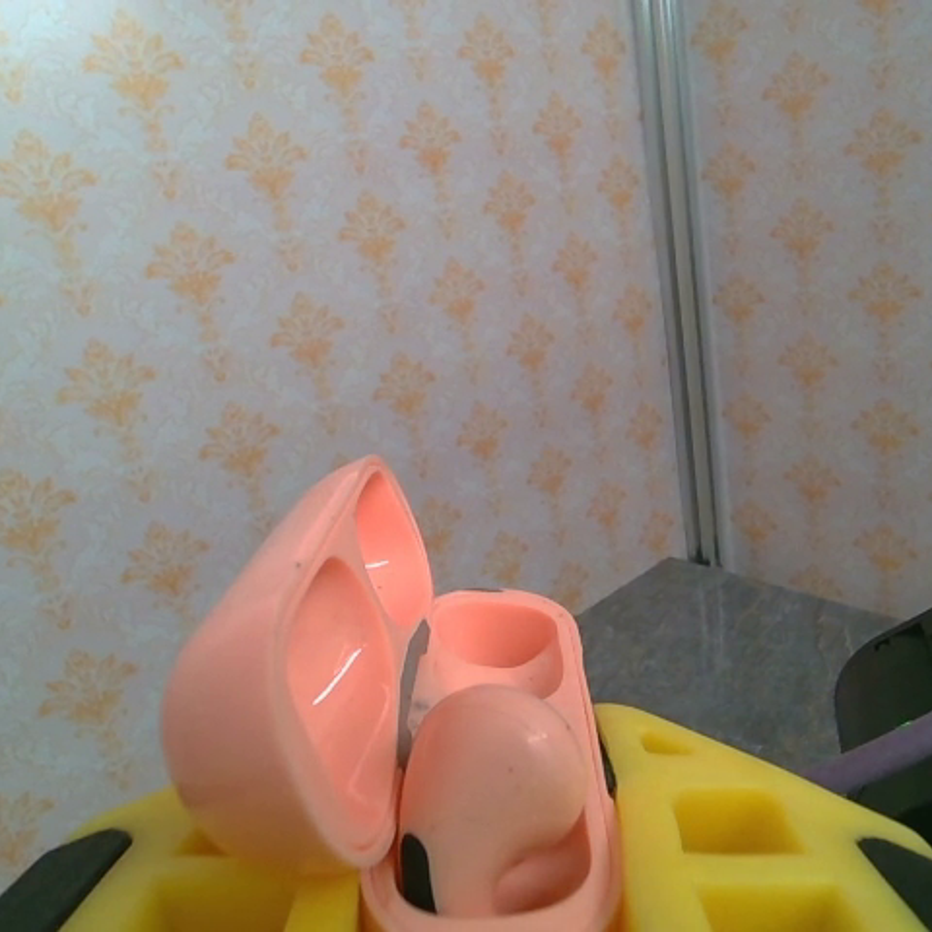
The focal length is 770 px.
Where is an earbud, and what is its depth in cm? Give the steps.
Pixel: (496, 781)
Edges: (402, 779), (572, 828)
Size in pixels = √((572 − 402)² + (828 − 779)²) = 177 px
Actual size ≈ 1.5 cm
Depth = focal length × actual size ÷ size in pixels = 770 × 1.5 ÷ 177 = 6.5 cm
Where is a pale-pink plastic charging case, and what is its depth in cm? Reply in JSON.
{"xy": [280, 707], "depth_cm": 5.2}
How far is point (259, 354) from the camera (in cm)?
53.9
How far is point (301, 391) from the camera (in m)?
0.56
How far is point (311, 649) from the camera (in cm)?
6.6
